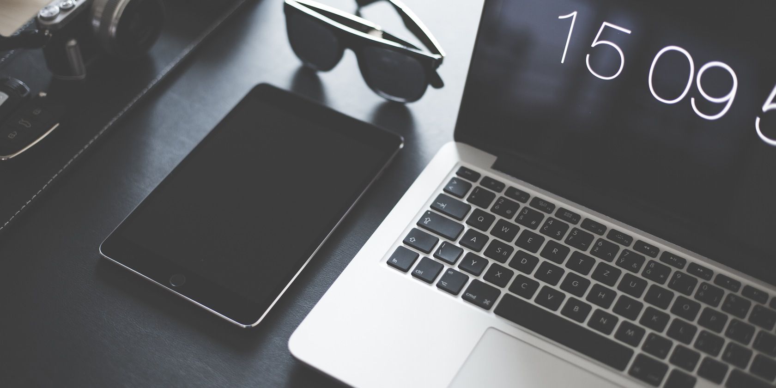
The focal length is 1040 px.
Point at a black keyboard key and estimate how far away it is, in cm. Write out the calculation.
Pixel: (564, 331)
Edges: (499, 303), (629, 361)
Apparent size = √((629 − 499)² + (361 − 303)²) = 142 px
Actual size ≈ 9.0 cm
Distance from the camera = focal length × actual size ÷ apparent size = 1040 × 9.0 ÷ 142 = 65.9 cm
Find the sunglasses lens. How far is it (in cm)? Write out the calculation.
Pixel: (393, 74)
Edges: (359, 55), (425, 91)
Apparent size = √((425 − 359)² + (91 − 55)²) = 75 px
Actual size ≈ 5.7 cm
Distance from the camera = focal length × actual size ÷ apparent size = 1040 × 5.7 ÷ 75 = 79.0 cm
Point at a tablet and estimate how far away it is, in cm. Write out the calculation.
Pixel: (251, 203)
Edges: (149, 279), (368, 123)
Apparent size = √((368 − 149)² + (279 − 123)²) = 269 px
Actual size ≈ 18.8 cm
Distance from the camera = focal length × actual size ÷ apparent size = 1040 × 18.8 ÷ 269 = 72.7 cm
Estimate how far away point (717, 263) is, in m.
0.684
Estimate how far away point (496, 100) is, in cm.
72.2
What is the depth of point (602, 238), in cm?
69.8
